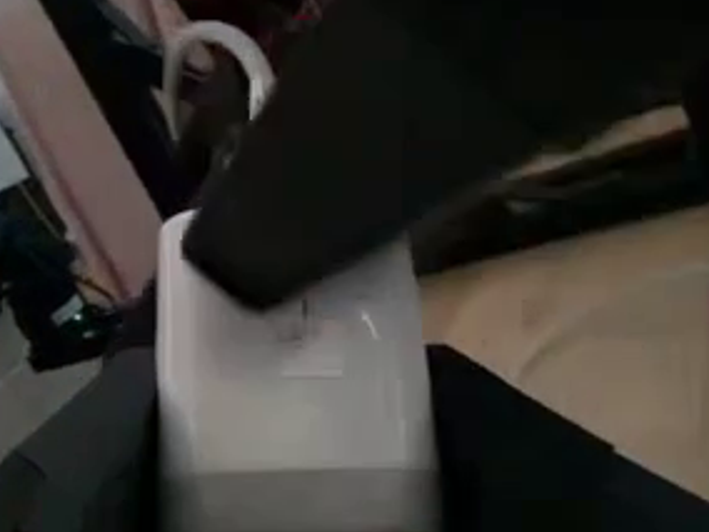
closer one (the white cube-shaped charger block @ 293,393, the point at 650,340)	The white cube-shaped charger block @ 293,393.
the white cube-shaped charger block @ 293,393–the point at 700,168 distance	15.9 inches.
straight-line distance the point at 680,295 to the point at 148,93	14.3 inches.
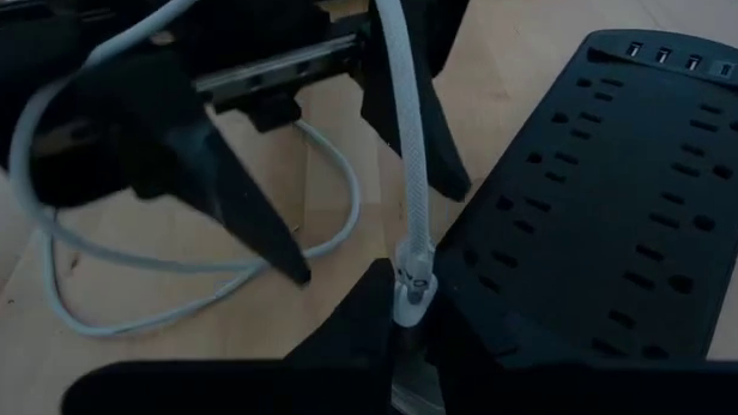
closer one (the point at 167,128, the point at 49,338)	The point at 167,128.
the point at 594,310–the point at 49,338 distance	7.1 inches.
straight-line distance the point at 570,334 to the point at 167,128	4.4 inches.
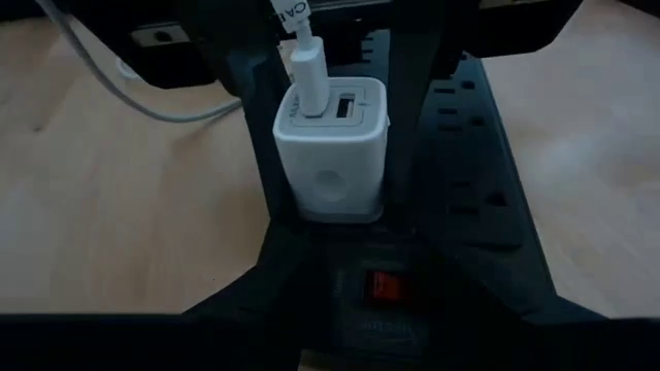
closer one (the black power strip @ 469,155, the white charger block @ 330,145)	The white charger block.
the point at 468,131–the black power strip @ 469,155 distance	0.5 inches.
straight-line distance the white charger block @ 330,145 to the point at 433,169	2.2 inches.
